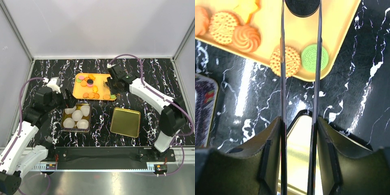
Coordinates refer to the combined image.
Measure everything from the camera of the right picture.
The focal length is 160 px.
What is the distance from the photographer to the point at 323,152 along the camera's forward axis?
10.0 cm

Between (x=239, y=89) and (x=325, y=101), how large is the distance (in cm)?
15.4

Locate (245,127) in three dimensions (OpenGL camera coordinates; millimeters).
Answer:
(-88, -57, -307)

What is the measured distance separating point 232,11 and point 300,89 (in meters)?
0.16

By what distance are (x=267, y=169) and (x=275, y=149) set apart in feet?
0.08

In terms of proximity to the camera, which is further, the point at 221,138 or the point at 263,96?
the point at 221,138

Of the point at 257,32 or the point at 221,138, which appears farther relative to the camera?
the point at 221,138

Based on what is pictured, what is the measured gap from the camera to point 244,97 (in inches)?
11.42

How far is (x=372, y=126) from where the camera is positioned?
285mm

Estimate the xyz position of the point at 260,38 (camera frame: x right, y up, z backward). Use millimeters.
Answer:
(-50, 92, -251)

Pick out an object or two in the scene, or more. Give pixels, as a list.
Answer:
- green cookie (314,58)

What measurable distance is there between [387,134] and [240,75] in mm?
290

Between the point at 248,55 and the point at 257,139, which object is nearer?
the point at 257,139

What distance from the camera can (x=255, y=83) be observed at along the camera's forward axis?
0.923ft

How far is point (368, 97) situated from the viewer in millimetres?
271

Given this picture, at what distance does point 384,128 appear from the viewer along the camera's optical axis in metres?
0.28

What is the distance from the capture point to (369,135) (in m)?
0.29

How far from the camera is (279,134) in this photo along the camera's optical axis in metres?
0.12
